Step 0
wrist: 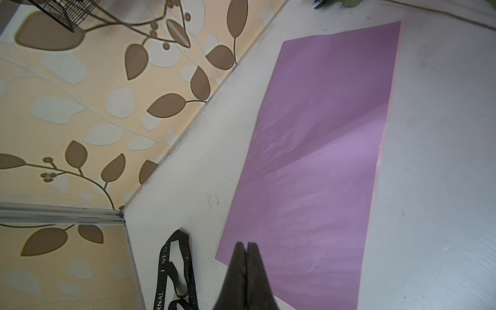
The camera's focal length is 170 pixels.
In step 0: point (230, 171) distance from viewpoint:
0.45 m.
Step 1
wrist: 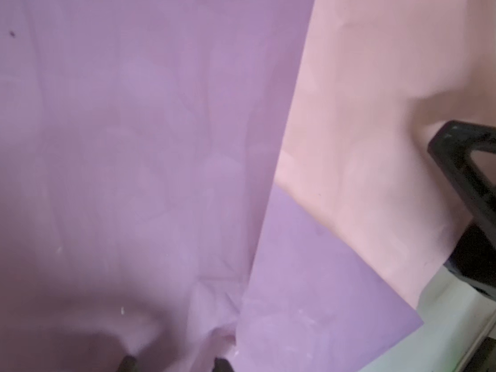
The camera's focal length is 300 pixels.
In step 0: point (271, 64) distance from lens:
0.50 m.
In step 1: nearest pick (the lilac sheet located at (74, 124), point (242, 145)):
The lilac sheet located at (74, 124).
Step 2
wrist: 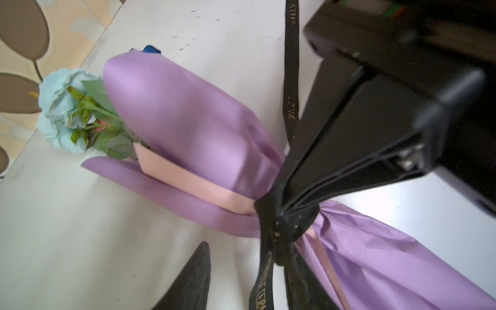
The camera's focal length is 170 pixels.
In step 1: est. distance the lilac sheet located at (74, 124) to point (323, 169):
0.10 m.
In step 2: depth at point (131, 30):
0.38 m.
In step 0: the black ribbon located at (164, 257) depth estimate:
0.46 m.
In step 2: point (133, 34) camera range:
0.37 m.
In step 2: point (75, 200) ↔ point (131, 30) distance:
0.34 m.
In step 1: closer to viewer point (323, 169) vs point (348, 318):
Point (323, 169).
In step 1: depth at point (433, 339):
0.29 m.
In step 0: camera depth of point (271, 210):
0.37 m.
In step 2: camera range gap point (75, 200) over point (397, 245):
0.12 m.
